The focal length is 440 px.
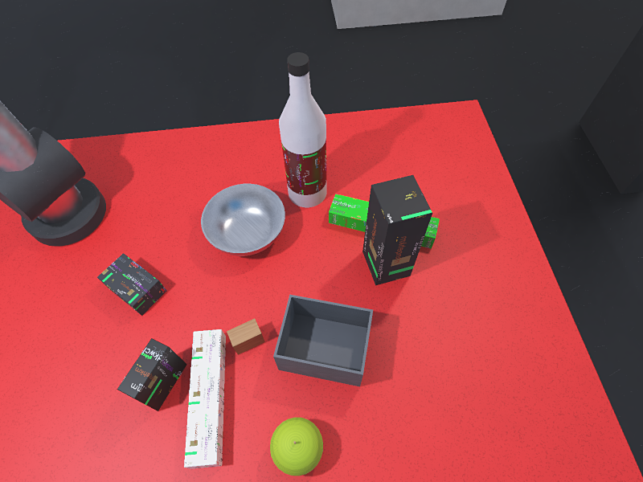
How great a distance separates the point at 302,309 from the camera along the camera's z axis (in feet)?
2.310

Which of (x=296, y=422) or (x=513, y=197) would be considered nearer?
(x=296, y=422)

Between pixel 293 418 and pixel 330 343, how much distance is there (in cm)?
13.9

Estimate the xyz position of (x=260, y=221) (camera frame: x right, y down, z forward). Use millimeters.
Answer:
(-114, -37, 824)

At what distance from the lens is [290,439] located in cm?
57.2

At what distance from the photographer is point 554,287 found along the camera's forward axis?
2.458 ft

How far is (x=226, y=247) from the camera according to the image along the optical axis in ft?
2.564

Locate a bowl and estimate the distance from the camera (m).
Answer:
(243, 219), 0.827 m

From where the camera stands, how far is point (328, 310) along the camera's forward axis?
26.95 inches

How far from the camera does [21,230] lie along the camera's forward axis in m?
0.828

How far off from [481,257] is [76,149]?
33.46 inches

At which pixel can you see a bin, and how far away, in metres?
[324, 340], 0.705 metres

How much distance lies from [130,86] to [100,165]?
51.29 inches

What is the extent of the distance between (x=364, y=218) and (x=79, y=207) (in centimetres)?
52.5

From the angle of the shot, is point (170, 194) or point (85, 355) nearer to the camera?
point (85, 355)

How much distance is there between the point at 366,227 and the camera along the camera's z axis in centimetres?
71.3

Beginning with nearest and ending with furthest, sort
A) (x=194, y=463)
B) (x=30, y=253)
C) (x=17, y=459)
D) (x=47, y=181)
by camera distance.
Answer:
(x=194, y=463), (x=17, y=459), (x=47, y=181), (x=30, y=253)

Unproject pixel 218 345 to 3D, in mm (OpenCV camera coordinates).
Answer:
(-158, 161, 670)

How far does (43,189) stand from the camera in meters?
0.709

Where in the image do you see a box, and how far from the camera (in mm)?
(395, 228), 604 mm
